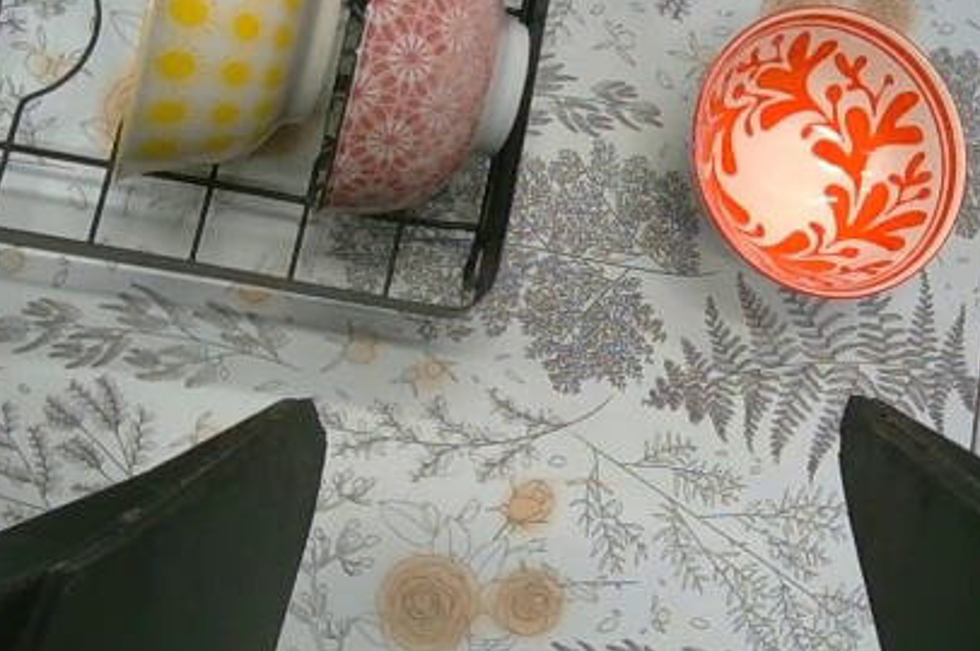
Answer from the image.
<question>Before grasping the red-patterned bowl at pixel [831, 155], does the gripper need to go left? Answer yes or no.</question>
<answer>no</answer>
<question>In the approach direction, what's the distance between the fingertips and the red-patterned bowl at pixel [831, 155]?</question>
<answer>23.1cm</answer>
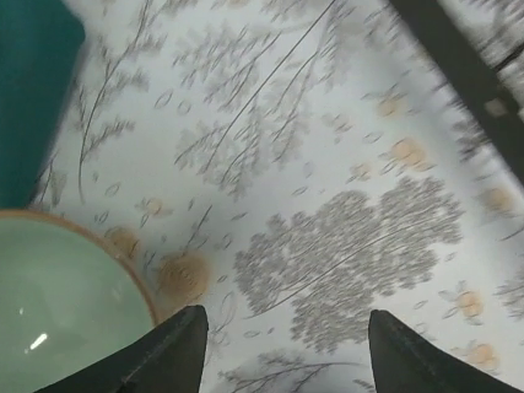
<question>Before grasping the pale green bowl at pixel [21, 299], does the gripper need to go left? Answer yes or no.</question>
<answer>yes</answer>
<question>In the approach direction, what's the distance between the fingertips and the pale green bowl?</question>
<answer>5.7cm</answer>
